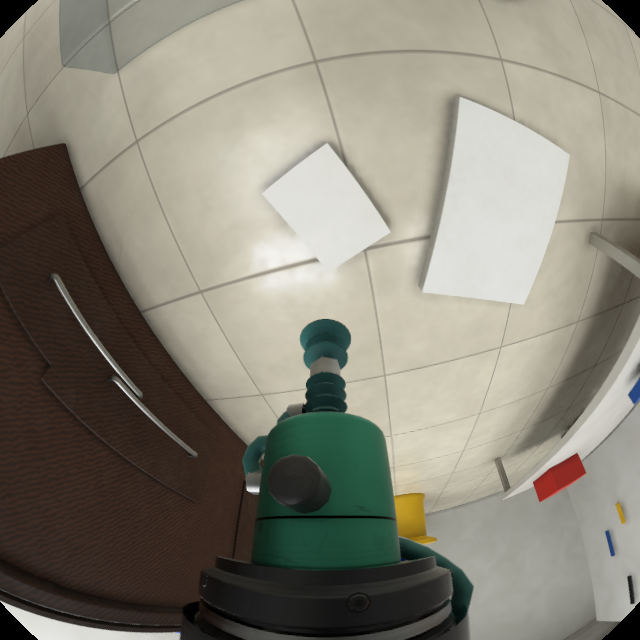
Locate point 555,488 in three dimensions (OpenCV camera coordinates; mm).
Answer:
(1230, 880, 719)

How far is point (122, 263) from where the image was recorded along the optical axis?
1.821 ft

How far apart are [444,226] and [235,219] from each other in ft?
1.46

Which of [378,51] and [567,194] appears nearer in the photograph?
[378,51]

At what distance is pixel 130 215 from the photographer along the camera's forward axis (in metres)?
0.48

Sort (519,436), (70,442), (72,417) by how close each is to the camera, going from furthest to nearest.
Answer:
(519,436)
(72,417)
(70,442)

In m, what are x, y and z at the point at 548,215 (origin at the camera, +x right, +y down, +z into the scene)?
(0.568, -0.260, 0.421)

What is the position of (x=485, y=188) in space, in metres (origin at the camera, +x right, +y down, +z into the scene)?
(0.348, -0.277, 0.413)

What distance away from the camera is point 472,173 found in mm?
398

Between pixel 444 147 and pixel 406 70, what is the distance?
0.596 feet

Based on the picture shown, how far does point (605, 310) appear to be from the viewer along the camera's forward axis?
2.006 ft

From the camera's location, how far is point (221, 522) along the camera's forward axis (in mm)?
703

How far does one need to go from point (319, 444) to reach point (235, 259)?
0.56m

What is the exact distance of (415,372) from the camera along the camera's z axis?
77.6 cm

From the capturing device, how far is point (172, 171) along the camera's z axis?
43.2 cm

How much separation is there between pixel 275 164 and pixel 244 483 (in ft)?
3.83

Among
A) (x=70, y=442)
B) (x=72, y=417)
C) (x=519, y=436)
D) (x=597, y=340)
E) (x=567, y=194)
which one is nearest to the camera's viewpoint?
(x=70, y=442)

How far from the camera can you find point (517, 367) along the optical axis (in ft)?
2.56

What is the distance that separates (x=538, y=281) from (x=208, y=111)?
95.1 centimetres

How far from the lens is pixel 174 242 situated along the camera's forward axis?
531mm

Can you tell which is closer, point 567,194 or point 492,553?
point 567,194

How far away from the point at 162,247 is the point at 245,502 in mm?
1032

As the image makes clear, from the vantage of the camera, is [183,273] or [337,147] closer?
[337,147]
